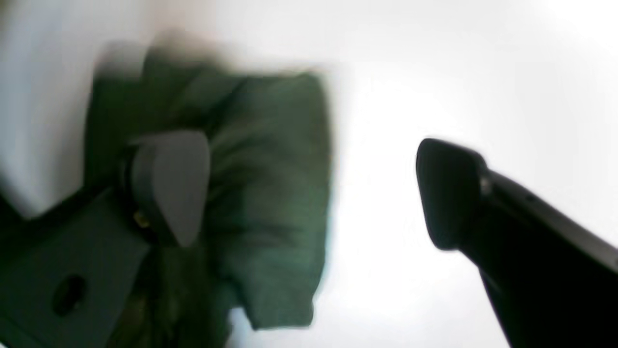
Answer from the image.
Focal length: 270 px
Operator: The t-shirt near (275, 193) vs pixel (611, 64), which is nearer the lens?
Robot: The t-shirt near (275, 193).
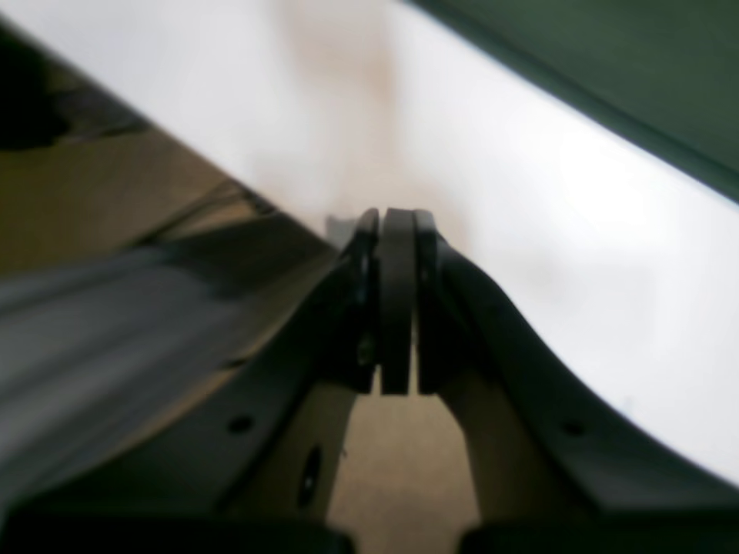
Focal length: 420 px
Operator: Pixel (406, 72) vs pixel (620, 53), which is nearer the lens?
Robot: Pixel (620, 53).
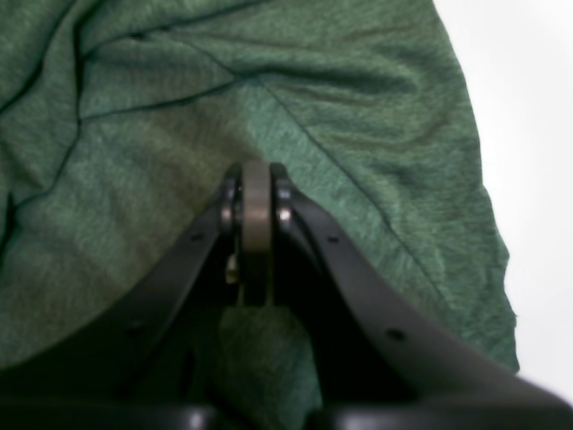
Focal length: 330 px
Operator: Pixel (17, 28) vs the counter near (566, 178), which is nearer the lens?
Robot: Pixel (17, 28).
